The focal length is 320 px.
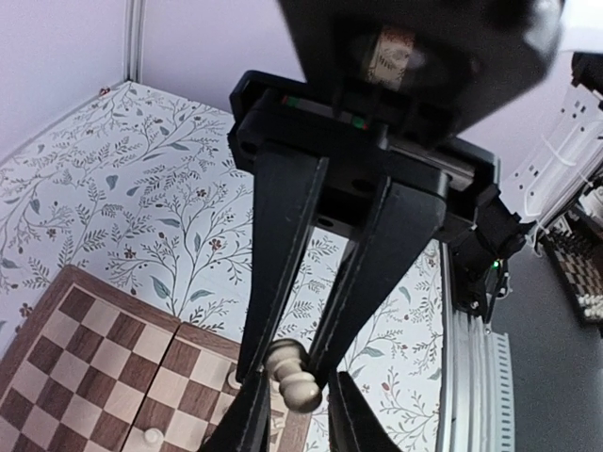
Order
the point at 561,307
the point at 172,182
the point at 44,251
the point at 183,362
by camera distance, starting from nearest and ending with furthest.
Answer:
the point at 183,362
the point at 44,251
the point at 172,182
the point at 561,307

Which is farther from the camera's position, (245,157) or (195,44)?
(195,44)

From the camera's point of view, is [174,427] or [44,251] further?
[44,251]

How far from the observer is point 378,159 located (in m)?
0.094

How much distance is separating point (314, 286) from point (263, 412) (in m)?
0.318

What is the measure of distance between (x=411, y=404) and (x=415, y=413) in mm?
13

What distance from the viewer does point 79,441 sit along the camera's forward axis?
0.578 feet

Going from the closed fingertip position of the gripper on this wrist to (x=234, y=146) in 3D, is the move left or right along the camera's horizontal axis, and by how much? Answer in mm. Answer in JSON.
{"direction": "left", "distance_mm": 23}

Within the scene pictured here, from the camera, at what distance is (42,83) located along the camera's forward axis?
40.0 cm

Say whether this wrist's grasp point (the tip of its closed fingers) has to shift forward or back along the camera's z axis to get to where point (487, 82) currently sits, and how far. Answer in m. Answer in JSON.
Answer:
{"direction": "back", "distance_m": 0.055}

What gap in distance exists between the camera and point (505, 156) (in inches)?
22.42

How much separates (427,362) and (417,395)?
0.049m

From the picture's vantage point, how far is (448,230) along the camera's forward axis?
12.3 centimetres

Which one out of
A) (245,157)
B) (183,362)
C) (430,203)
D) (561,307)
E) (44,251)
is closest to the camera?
(430,203)

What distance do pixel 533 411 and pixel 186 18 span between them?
3.031 ft

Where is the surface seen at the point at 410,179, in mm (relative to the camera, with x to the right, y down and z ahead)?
(33, -13, 92)

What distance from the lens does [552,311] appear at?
0.483 meters

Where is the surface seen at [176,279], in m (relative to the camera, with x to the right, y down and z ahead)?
(-0.137, 0.064, 0.338)

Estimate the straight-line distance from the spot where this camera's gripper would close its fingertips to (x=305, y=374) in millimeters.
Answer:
9

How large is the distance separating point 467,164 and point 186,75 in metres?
0.683

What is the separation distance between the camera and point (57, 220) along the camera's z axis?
330mm

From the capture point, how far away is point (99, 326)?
0.249 meters

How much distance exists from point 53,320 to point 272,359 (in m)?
0.271

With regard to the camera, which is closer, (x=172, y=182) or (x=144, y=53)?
(x=172, y=182)

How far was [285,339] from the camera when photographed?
101mm

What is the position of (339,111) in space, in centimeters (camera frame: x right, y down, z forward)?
(1.3, -3.5, 9.9)

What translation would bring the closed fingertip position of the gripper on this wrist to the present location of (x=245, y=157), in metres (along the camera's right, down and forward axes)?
(-0.020, -0.075, 0.021)
